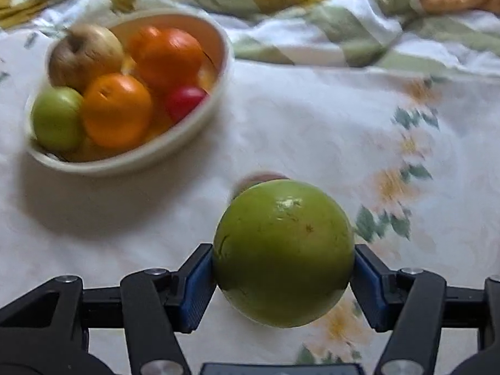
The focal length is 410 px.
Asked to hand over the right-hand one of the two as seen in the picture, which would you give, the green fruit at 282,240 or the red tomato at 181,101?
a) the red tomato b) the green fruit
b
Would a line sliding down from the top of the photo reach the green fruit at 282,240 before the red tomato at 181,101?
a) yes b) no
b
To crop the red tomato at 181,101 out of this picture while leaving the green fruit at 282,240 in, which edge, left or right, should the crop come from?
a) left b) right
a
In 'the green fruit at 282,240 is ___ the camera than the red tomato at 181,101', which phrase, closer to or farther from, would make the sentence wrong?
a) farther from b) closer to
a
